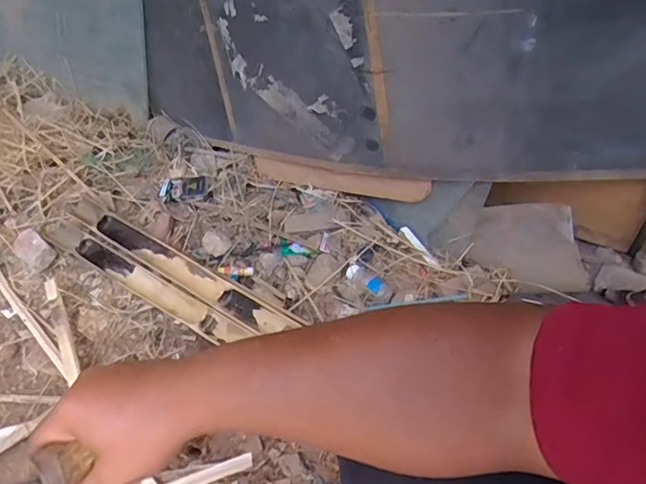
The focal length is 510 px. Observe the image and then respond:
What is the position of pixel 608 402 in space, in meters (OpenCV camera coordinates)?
(0.142, 0.080, 0.252)

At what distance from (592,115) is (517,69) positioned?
0.195m

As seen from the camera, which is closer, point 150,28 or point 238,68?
point 238,68

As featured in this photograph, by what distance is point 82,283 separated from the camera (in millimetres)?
1094

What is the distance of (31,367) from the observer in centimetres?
98.3

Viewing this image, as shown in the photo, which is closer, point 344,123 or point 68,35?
point 344,123

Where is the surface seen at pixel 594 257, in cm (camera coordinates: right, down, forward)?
(55.5, 3.2, 103.2)

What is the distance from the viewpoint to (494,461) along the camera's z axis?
0.315 metres

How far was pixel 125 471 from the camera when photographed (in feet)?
1.114

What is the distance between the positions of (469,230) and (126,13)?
95.2 centimetres

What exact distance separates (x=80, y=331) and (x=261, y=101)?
0.603 meters

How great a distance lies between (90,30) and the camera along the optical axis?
1.316 m

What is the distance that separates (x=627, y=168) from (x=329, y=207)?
1.834 feet

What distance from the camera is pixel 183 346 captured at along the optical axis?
97.5 cm

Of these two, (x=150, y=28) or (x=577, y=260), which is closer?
(x=577, y=260)

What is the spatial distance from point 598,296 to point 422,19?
0.599m

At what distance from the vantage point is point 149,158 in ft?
4.252

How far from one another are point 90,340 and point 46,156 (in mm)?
565

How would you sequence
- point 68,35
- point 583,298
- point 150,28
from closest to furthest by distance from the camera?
1. point 583,298
2. point 150,28
3. point 68,35

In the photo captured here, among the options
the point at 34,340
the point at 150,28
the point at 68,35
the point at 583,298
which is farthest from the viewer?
the point at 68,35

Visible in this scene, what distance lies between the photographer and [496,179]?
3.040 feet

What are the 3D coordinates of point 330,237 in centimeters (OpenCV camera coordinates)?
(1.5, -1.0, 104.4)

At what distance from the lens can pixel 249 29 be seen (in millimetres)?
1010
